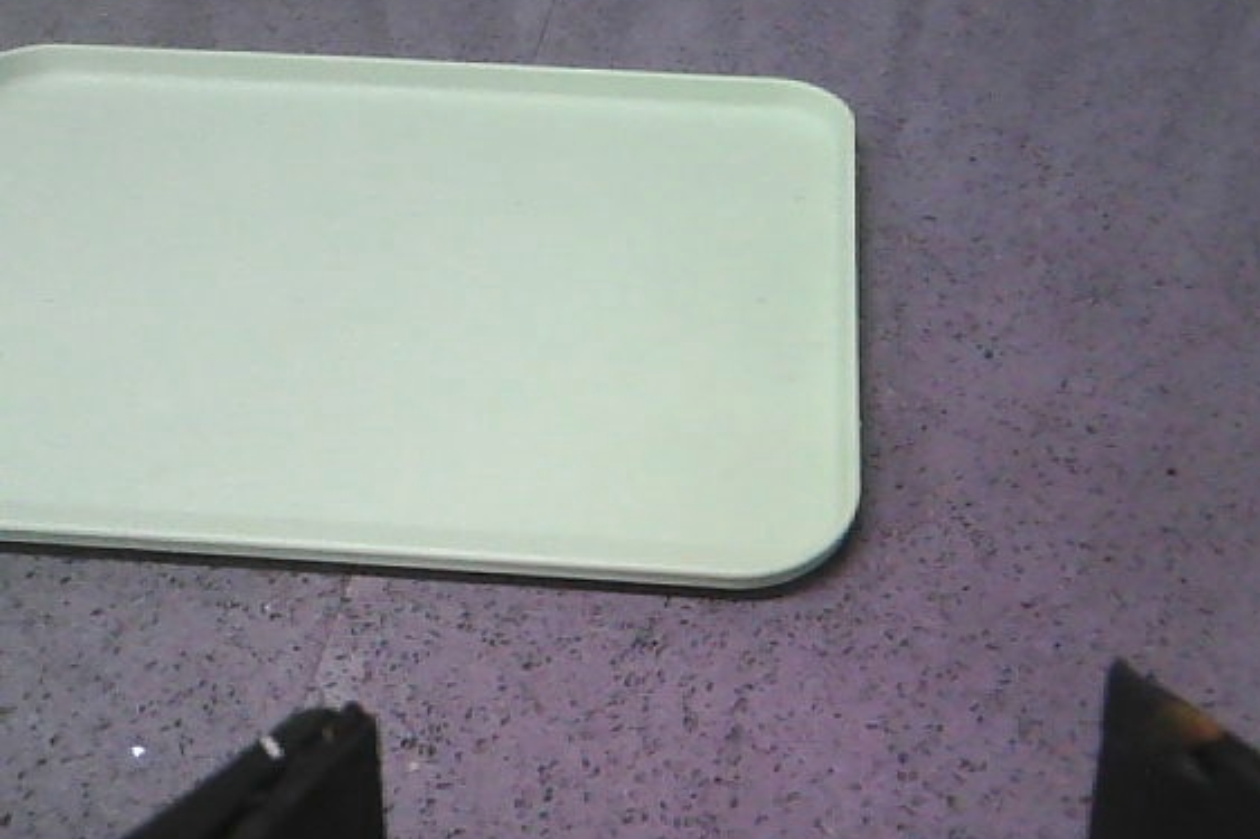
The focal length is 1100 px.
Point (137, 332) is 0 mm above the countertop.
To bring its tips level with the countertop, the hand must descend 135 mm.
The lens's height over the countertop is 243 mm.
